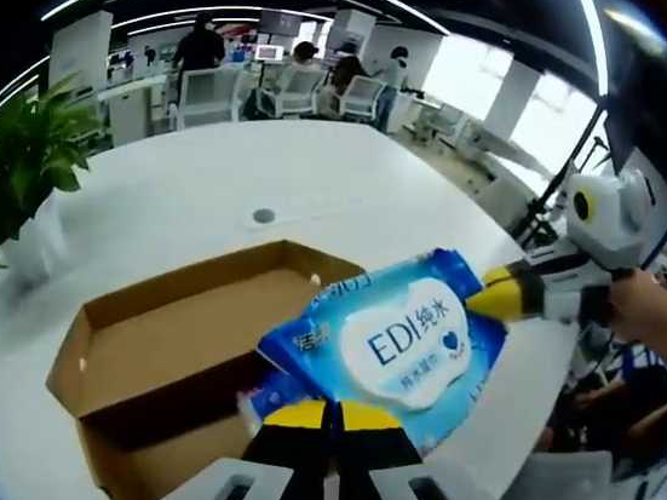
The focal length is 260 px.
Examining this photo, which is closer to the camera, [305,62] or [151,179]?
[151,179]

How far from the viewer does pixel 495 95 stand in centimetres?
325.3

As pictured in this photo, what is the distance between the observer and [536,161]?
10.179ft

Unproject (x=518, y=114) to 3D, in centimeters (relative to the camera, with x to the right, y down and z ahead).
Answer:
(310.4, -245.2, 307.4)

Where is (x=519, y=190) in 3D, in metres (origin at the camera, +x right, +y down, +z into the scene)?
(1.486, -0.531, 1.631)

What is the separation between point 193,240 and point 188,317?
175 millimetres

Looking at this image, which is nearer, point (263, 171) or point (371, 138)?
point (263, 171)

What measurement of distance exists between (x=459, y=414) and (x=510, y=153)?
15.728 ft

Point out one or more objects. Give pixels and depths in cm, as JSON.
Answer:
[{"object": "shoe box", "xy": [164, 363], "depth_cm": 16.9}, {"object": "blue wipes pack", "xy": [400, 349], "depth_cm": 13.0}]

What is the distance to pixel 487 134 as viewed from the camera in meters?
3.624

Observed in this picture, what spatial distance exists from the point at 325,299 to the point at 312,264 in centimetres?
17.9

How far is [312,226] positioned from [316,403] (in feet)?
1.256

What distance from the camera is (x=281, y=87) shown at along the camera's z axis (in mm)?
1984

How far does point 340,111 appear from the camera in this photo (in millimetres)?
2611

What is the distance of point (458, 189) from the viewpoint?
2.659ft

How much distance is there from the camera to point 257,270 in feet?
1.110

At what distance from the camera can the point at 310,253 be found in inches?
12.31

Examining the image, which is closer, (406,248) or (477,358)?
(477,358)
